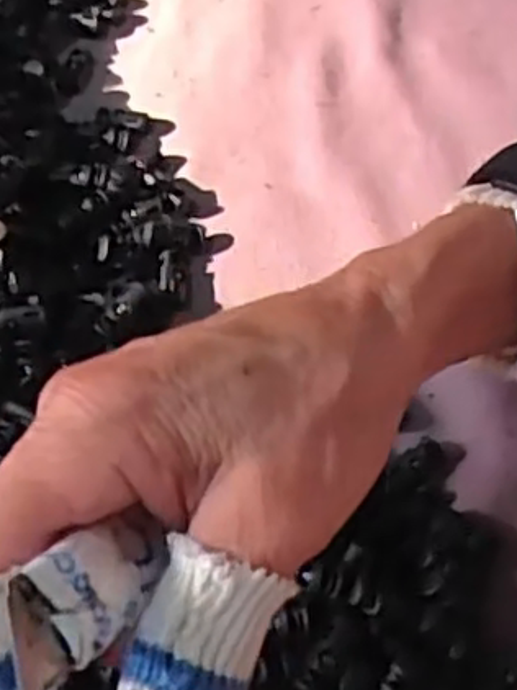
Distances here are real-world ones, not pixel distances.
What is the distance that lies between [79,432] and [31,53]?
349mm

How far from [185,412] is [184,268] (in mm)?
249

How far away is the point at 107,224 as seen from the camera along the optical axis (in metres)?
0.447

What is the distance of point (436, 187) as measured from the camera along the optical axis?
462 millimetres

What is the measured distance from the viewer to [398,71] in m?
0.494

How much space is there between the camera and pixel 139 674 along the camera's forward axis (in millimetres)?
187

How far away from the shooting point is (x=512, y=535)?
38.0 cm

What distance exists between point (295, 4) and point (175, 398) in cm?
39.0

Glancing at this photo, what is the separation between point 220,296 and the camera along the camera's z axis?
440mm

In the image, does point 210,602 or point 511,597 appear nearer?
point 210,602

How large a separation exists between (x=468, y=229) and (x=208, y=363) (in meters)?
0.086

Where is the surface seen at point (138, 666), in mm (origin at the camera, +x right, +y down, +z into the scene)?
(-21, 58, 189)

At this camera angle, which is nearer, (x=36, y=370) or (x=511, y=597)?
(x=511, y=597)

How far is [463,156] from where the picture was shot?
0.471 metres

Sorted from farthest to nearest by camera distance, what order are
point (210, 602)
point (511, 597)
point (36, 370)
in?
point (36, 370)
point (511, 597)
point (210, 602)

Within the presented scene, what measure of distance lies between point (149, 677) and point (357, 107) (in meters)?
0.355

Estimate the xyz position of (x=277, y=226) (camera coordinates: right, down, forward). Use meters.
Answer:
(0.009, -0.058, 0.451)

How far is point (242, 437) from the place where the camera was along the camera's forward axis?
7.67 inches

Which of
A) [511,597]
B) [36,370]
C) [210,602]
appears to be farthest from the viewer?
[36,370]

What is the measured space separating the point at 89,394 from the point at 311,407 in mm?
45

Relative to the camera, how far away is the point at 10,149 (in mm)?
440

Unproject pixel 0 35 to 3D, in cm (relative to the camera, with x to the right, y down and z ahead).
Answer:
(-13.4, -16.1, 47.8)
